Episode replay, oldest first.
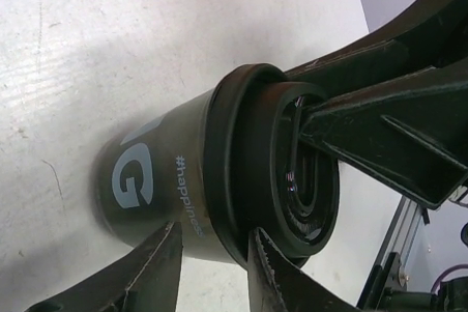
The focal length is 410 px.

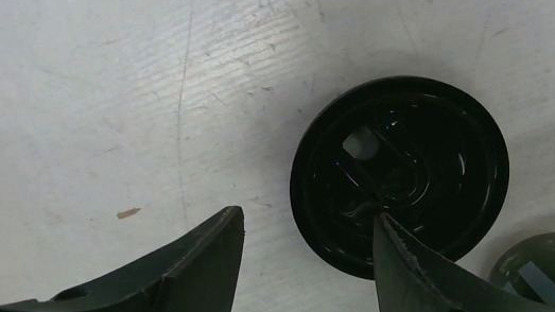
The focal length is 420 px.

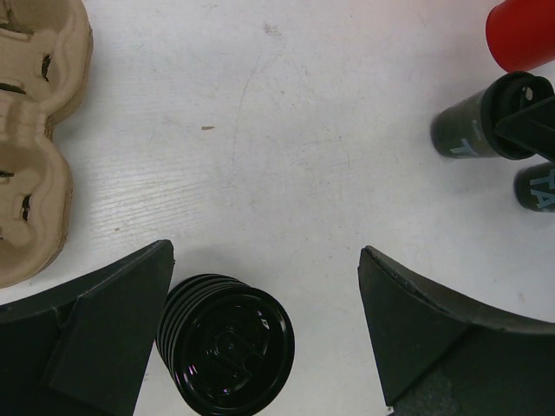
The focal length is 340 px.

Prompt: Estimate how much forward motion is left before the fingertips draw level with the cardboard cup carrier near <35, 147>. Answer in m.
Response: roughly 0.089 meters

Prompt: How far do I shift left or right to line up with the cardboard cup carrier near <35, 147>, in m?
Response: 0.154 meters left

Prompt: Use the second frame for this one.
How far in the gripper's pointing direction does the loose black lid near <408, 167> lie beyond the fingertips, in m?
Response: roughly 0.035 meters

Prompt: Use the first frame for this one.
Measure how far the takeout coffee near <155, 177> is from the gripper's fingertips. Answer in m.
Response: roughly 0.034 meters

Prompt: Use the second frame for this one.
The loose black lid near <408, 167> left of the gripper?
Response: no

